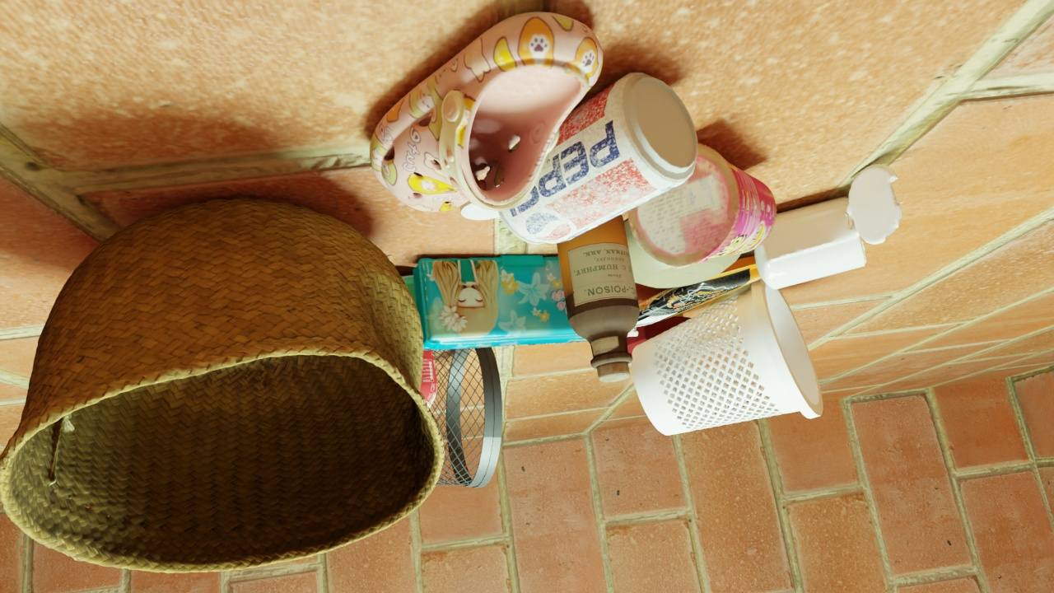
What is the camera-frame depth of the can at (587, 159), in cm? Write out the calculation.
Edges: (508, 228), (685, 107)
Physical size across the view: about 14.9 cm
Size in pixels = sqrt((685 - 508)^2 + (228 - 107)^2) = 214 px
Focal length: about 760 px
Depth = focal length * physical size / size in pixels = 760 * 14.9 / 214 = 52.9 cm
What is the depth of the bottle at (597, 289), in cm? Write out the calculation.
Edges: (589, 230), (614, 381)
Physical size across the view: about 14.3 cm
Size in pixels = sqrt((614 - 589)^2 + (381 - 230)^2) = 153 px
Depth = focal length * physical size / size in pixels = 760 * 14.3 / 153 = 71.0 cm
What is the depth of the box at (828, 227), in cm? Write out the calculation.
Edges: (758, 272), (896, 199)
Physical size across the view: about 15.2 cm
Size in pixels = sqrt((896 - 758)^2 + (272 - 199)^2) = 156 px
Depth = focal length * physical size / size in pixels = 760 * 15.2 / 156 = 74.1 cm
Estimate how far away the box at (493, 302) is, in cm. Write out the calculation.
Edges: (405, 278), (583, 341)
Physical size across the view: about 20.0 cm
Size in pixels = sqrt((583 - 405)^2 + (341 - 278)^2) = 189 px
Depth = focal length * physical size / size in pixels = 760 * 20.0 / 189 = 80.4 cm
